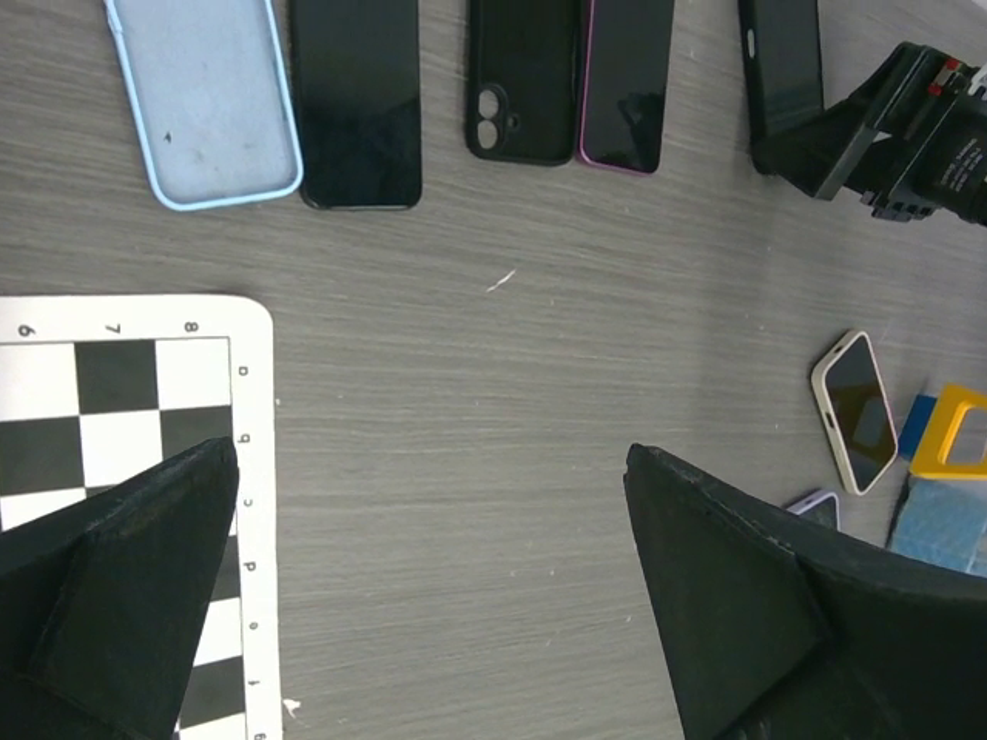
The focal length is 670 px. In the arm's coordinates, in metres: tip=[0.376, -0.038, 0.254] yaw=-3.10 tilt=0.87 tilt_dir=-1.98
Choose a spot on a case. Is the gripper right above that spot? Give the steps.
Case: pixel (198, 45)
Spot straight below the gripper: (233, 364)
Gap right in the image ≈ -0.013 m
Gap up in the image ≈ 0.160 m
Image right, in the arm's axes = (cos(yaw), sin(yaw)) = (cos(-3.10), sin(-3.10)) = (-0.999, -0.042)
Image up, in the arm's axes = (-sin(yaw), cos(yaw)) = (0.042, -0.999)
Move = gap right × image right + gap up × image up = -0.013 × (-0.999, -0.042) + 0.160 × (0.042, -0.999) = (0.020, -0.159) m
Goal = tip + move = (0.376, -0.038) + (0.020, -0.159) = (0.396, -0.197) m
Distance to move = √(0.020² + (-0.159)²) = 0.160 m
Lined up (within 0.02 m)? 0.160 ≥ 0.02, so no
